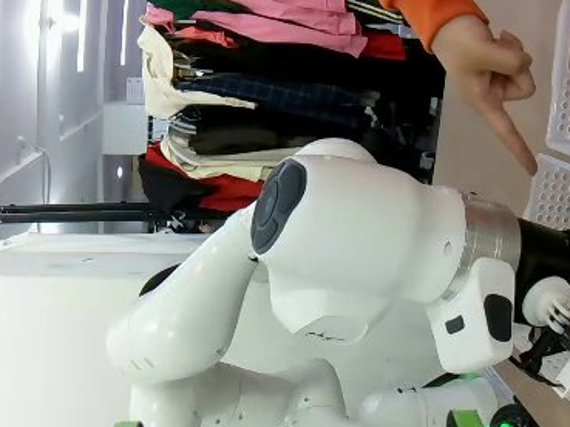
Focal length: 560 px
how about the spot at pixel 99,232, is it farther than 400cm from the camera no
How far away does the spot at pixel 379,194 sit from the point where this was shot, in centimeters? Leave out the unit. 35.6
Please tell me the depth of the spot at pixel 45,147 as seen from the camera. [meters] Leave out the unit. 4.068
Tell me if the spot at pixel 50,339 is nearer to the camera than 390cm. yes
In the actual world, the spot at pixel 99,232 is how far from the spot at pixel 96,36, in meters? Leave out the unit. 3.372
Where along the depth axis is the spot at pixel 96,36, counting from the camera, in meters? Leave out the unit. 5.280
